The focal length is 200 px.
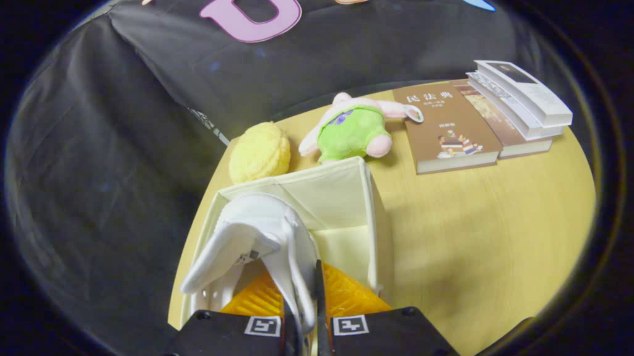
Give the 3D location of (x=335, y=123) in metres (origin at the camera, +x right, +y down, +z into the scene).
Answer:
(0.032, -0.106, 0.335)

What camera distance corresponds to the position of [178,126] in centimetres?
66.1

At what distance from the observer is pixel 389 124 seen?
0.421 metres

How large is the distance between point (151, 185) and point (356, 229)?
68.2 cm

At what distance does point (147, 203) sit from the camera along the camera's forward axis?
51.0cm

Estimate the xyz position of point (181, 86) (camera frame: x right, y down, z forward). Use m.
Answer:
(-0.550, -0.445, 0.615)

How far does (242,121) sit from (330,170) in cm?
74.6

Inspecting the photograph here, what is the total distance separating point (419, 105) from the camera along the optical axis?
381mm

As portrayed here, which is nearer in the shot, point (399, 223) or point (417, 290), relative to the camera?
point (417, 290)

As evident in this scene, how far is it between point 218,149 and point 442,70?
99.2 centimetres

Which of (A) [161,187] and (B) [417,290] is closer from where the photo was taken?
(B) [417,290]

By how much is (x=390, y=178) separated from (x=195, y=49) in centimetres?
79.6

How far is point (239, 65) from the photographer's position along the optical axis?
578mm

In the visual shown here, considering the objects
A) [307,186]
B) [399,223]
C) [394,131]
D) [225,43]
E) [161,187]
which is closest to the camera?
[307,186]

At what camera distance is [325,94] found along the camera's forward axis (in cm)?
68.1

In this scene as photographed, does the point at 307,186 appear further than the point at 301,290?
Yes

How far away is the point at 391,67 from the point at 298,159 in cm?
49.1

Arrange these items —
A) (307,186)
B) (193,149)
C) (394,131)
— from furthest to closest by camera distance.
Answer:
(193,149), (394,131), (307,186)

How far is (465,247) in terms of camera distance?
0.216 meters

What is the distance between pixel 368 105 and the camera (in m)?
0.331

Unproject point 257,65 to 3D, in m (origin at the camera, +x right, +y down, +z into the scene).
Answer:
(-0.197, -0.453, 0.581)

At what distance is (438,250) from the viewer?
0.234 meters

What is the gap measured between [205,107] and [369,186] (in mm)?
842
